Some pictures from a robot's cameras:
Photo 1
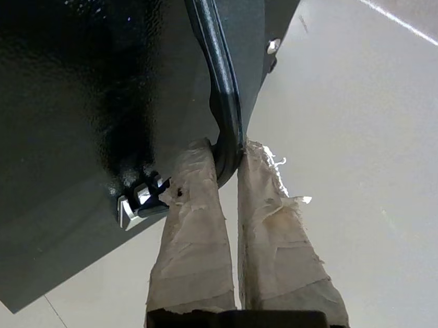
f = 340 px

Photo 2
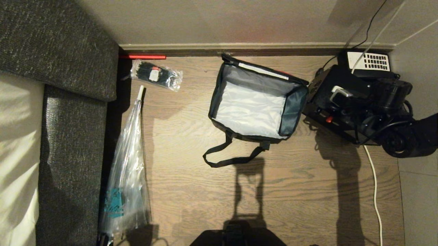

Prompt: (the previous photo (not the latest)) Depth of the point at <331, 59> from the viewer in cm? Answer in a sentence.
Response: That's 42.8 cm.

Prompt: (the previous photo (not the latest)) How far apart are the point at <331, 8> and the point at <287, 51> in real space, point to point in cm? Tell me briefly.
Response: approx 8.1 cm

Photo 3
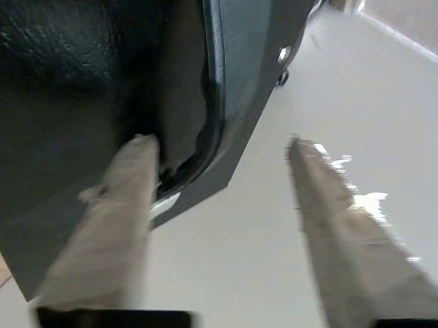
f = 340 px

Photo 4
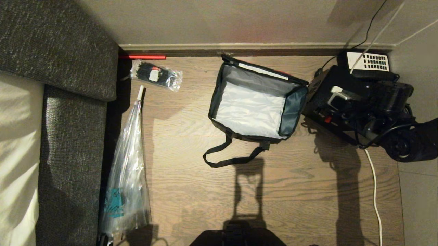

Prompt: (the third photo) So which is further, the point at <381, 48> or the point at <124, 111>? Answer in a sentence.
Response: The point at <381, 48> is further.

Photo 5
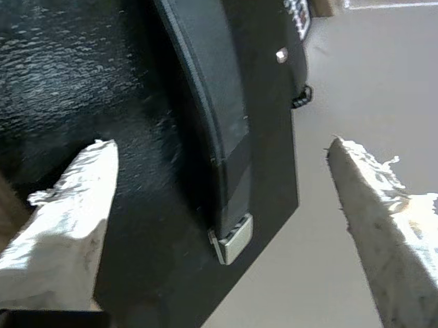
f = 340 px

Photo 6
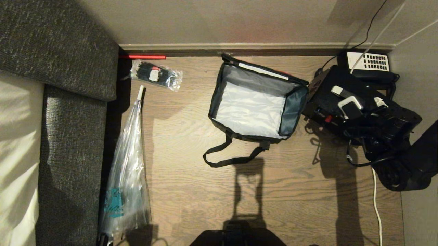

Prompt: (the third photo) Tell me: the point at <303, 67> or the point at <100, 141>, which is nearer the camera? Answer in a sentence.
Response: That would be the point at <100, 141>.

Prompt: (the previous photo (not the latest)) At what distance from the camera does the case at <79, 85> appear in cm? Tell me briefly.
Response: About 12.2 cm.

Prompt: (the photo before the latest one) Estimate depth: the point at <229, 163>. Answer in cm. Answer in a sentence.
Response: The depth is 16.5 cm.

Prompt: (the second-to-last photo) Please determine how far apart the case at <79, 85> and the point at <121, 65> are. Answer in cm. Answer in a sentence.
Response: It comes to 1.9 cm.

